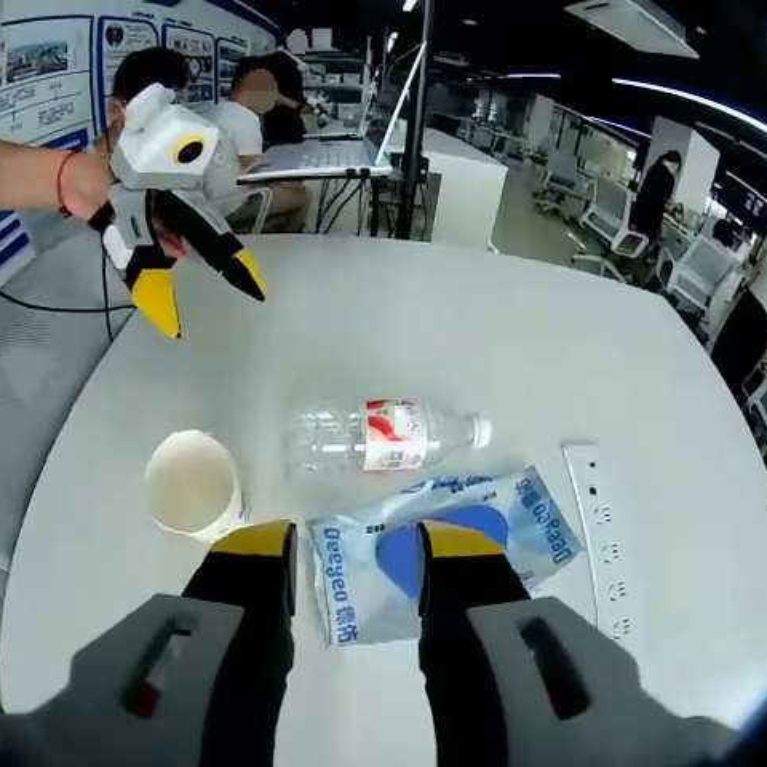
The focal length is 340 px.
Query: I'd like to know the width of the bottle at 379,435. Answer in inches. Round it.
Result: 2 inches
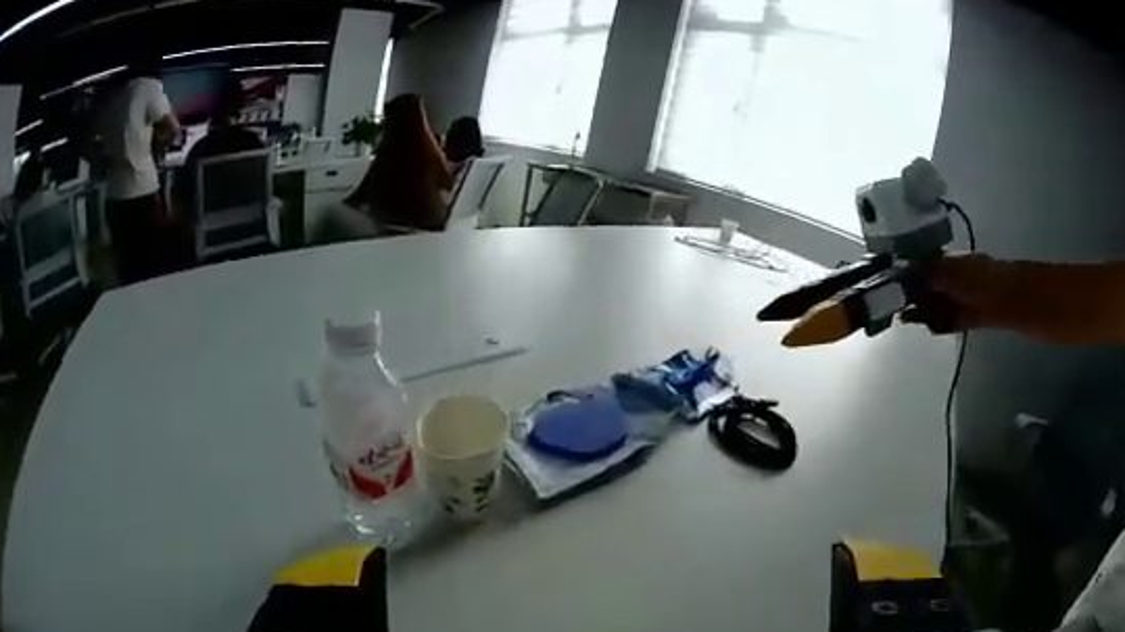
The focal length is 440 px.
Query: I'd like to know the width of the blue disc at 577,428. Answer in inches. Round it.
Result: 4 inches
